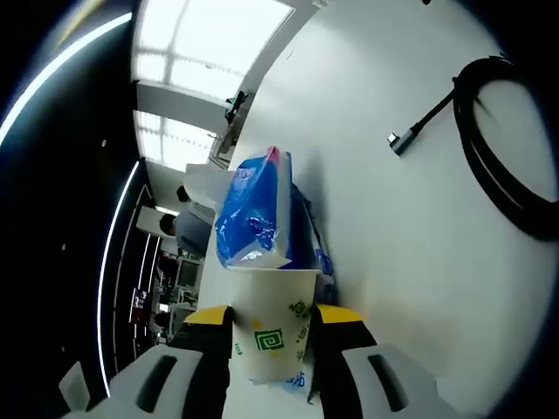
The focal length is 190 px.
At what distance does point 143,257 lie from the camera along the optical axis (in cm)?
435.3

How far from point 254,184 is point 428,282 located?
16.8 cm

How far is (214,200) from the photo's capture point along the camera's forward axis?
0.671 feet

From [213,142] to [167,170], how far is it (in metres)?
1.88

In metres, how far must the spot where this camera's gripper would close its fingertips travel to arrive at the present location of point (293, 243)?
0.06

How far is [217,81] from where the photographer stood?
185.7cm

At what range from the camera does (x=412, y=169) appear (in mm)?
104

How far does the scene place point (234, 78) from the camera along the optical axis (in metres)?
1.82

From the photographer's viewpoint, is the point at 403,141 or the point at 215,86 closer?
the point at 403,141

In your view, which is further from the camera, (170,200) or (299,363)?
(170,200)

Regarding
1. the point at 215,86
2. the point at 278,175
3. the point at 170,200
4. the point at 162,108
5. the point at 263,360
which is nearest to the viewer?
the point at 263,360

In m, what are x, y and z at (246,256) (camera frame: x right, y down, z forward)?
(-0.029, 0.034, 0.178)

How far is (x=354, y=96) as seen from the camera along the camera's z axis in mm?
180

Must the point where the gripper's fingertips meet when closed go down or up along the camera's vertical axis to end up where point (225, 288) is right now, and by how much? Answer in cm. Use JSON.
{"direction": "down", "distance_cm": 11.6}

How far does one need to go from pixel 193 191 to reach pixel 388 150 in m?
0.21

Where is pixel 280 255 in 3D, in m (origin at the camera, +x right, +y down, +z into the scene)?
(0.004, 0.029, 0.160)

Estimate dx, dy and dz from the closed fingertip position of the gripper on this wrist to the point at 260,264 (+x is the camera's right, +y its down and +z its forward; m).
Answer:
(-0.012, -0.012, 0.042)

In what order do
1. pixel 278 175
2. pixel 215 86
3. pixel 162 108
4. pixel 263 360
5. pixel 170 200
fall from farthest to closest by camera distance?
pixel 170 200 → pixel 162 108 → pixel 215 86 → pixel 278 175 → pixel 263 360

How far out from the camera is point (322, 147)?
21.9 cm

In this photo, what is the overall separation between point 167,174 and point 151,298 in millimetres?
3212

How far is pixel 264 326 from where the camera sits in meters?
0.10

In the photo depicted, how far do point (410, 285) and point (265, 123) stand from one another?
60.4 centimetres

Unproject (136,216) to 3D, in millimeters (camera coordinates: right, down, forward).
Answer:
(-3992, -139, 4189)

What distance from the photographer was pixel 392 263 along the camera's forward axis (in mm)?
106

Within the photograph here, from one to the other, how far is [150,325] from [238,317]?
349.6 cm

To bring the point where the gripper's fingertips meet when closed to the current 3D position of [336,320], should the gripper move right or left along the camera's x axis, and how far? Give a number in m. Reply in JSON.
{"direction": "right", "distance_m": 0.033}
